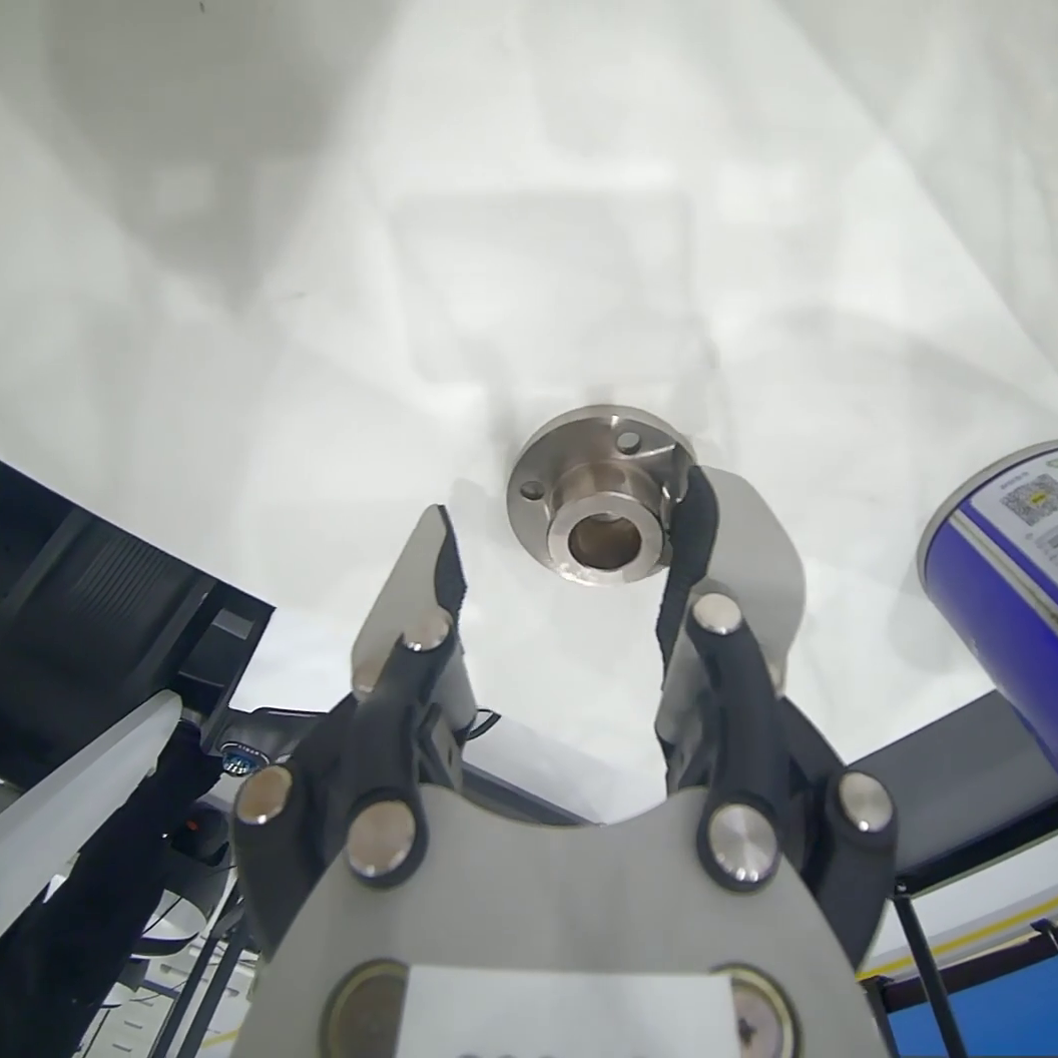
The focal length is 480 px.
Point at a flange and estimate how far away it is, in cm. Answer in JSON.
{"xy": [595, 483], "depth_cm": 11.6}
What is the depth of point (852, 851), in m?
0.061
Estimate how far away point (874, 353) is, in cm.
11.2
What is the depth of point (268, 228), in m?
0.106
